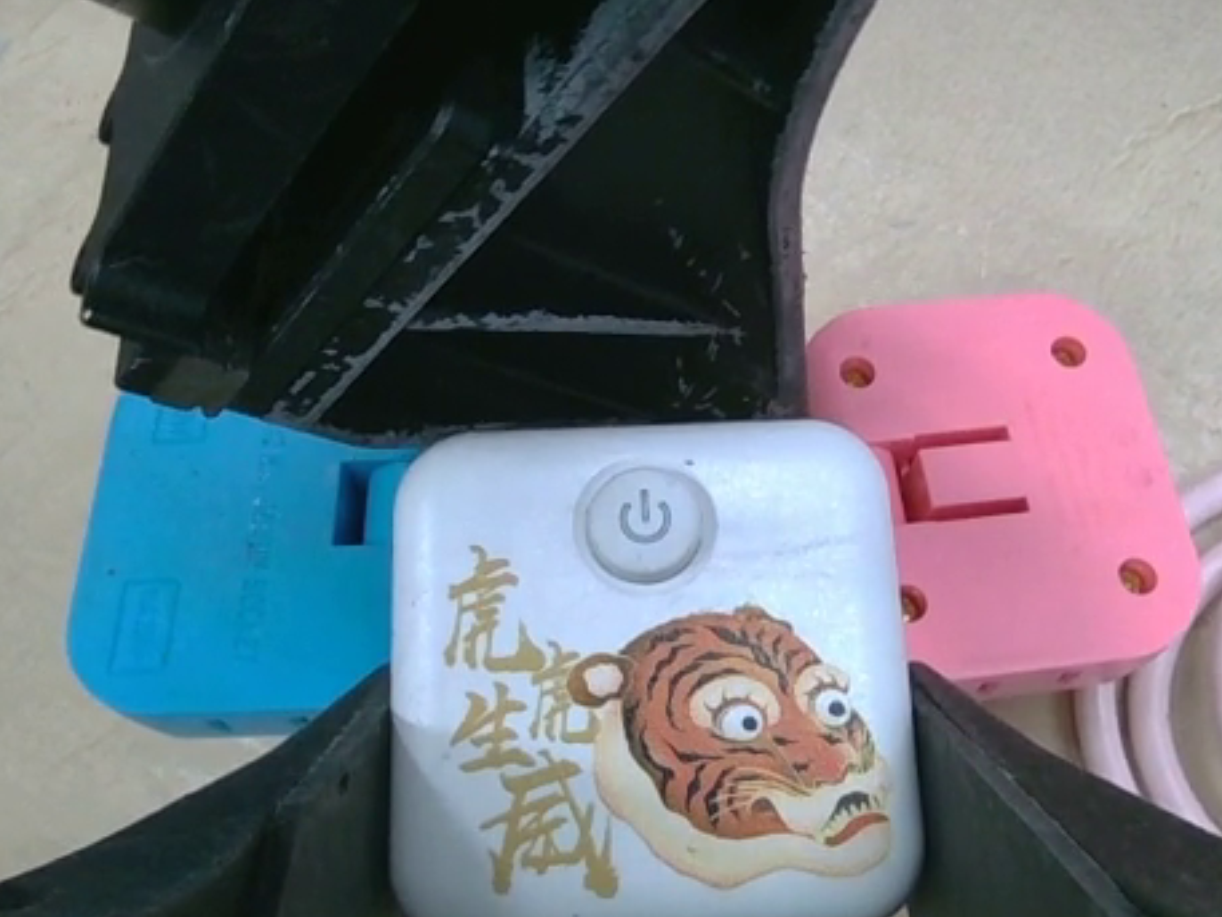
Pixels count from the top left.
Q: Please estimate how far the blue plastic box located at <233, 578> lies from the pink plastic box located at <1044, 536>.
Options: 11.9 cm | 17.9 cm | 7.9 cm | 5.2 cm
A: 11.9 cm
